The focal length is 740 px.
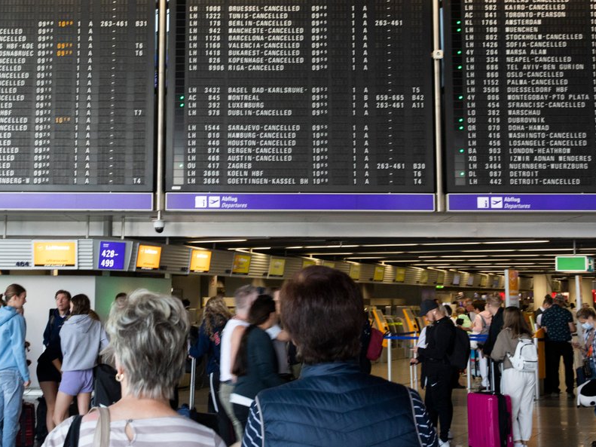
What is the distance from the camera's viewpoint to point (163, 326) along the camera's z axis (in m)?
2.17

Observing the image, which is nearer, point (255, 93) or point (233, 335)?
point (233, 335)

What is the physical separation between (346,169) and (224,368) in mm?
3717

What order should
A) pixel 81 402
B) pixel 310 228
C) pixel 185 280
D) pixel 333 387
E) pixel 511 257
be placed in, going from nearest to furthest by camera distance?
pixel 333 387 → pixel 81 402 → pixel 310 228 → pixel 185 280 → pixel 511 257

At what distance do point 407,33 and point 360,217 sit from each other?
102 inches

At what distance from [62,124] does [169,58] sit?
1396mm

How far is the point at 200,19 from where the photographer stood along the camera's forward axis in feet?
27.1

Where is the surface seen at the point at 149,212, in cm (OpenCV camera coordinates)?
(-175, -12, 870)

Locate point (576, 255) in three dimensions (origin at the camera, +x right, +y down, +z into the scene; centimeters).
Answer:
(486, 57, 1302)

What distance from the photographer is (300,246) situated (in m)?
14.3

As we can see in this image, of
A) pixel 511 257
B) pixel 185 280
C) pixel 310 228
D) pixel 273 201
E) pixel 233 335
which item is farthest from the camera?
pixel 511 257

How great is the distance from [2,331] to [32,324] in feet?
13.9

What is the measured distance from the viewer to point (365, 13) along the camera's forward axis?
8.23m

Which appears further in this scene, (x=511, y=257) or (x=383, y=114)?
(x=511, y=257)

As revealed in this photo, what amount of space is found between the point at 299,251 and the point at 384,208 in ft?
27.7

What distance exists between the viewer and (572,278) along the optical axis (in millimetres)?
38276

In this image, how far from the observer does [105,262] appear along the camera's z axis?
32.9ft

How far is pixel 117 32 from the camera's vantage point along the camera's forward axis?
8233 millimetres

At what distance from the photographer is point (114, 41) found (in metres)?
8.22

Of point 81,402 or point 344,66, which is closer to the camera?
point 81,402

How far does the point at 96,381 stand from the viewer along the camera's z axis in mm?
5458

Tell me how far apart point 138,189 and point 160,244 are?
3207 mm

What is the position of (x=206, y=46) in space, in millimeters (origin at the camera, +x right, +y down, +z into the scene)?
(-1024, -1972, 8245)
